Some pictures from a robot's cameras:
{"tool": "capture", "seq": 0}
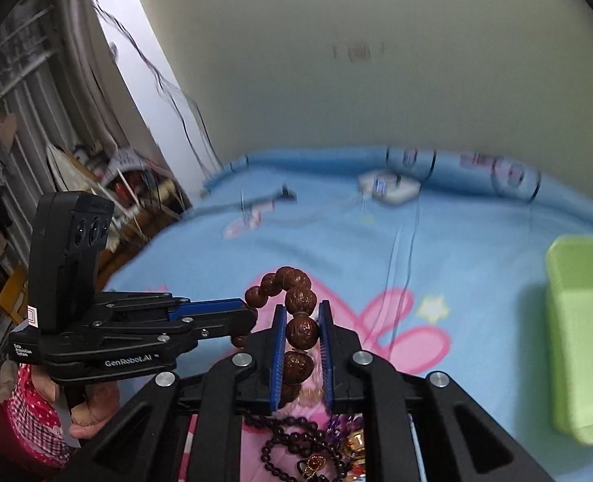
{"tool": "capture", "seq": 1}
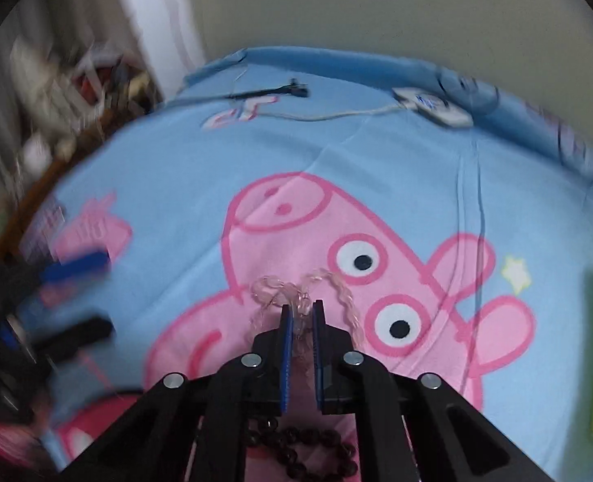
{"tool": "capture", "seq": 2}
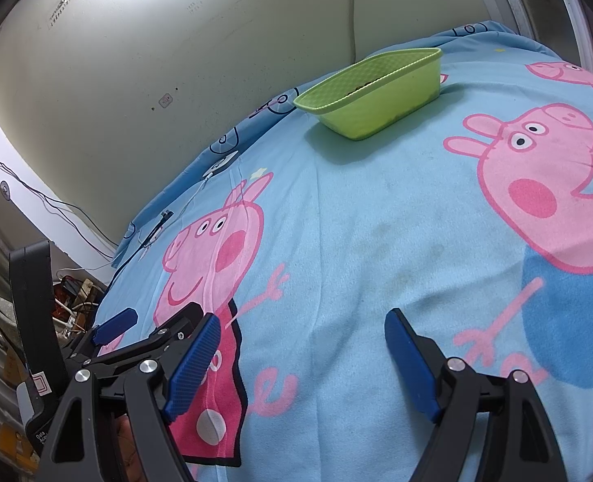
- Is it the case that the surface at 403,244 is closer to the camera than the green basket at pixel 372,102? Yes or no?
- yes
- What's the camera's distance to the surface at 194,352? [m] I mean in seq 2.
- around 0.086 meters
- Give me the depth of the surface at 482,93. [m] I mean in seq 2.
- around 0.171 meters
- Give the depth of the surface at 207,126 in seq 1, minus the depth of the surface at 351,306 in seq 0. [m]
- 0.065 meters
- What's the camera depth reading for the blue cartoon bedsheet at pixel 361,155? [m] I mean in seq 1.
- around 0.198 meters
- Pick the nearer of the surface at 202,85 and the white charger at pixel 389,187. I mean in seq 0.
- the white charger at pixel 389,187
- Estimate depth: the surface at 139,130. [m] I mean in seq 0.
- around 0.593 meters
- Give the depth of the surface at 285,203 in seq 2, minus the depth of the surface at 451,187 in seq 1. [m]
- 0.079 meters
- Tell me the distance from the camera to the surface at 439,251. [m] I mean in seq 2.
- around 0.121 meters
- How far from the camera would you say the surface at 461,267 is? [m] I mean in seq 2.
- around 0.108 meters
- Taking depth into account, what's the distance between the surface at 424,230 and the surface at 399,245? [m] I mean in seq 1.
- around 0.022 meters
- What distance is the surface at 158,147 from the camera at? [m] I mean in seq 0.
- around 0.599 meters
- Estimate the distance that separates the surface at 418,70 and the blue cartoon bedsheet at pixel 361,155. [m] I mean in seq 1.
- around 0.173 meters
